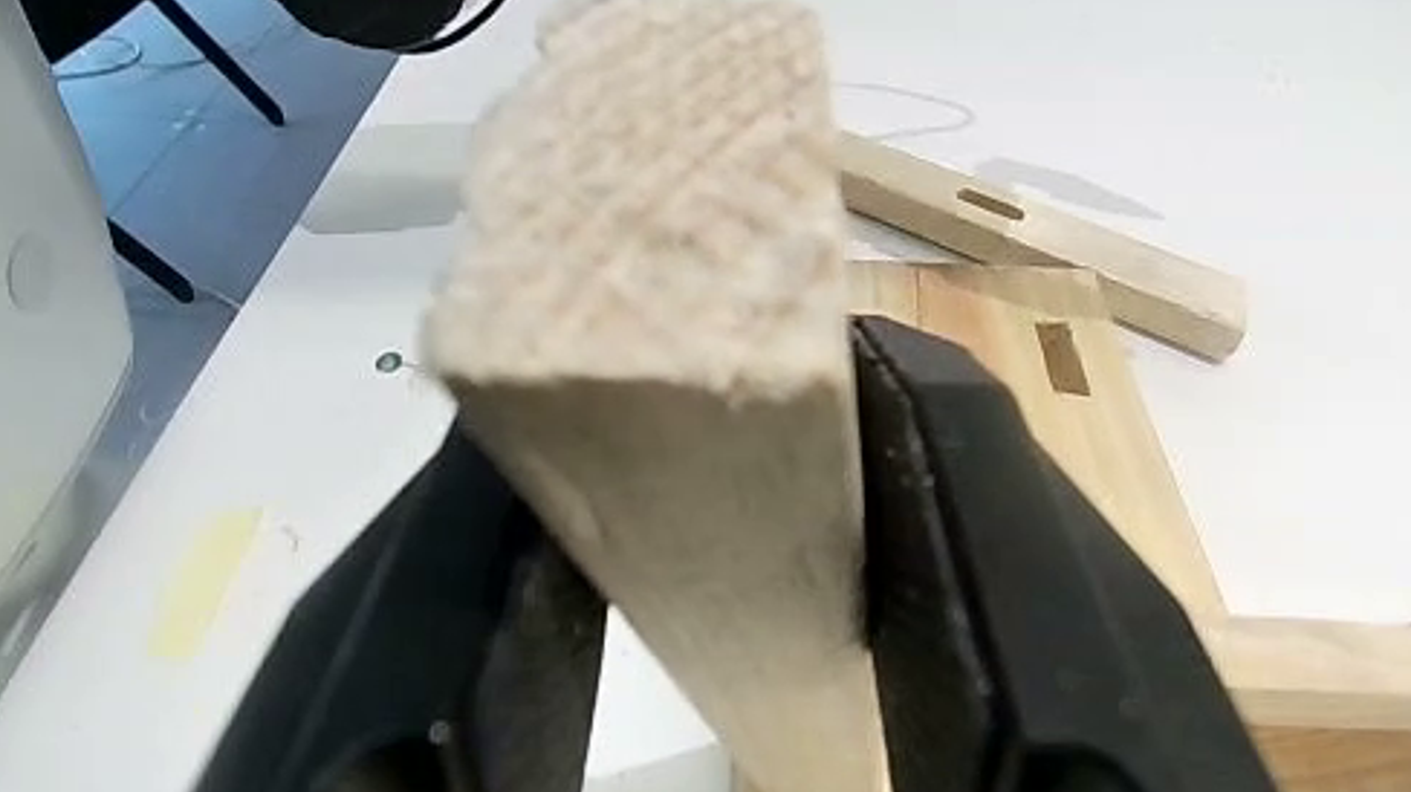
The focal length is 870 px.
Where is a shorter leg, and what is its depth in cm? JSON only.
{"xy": [680, 411], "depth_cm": 5.5}
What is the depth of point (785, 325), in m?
0.056
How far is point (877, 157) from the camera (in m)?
0.380
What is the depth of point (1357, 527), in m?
0.297
